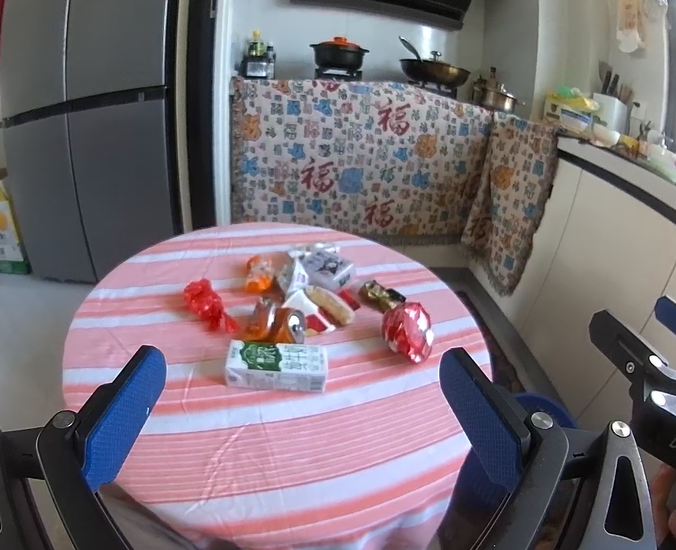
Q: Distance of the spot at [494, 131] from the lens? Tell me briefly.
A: Close to 104.1 centimetres.
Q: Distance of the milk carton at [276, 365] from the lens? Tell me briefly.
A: Close to 35.9 centimetres.
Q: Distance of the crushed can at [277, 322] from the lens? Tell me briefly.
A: Close to 41.9 centimetres.
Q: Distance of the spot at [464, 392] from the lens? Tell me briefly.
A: Close to 9.2 centimetres.
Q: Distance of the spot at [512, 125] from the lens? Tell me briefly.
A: Close to 97.8 centimetres.
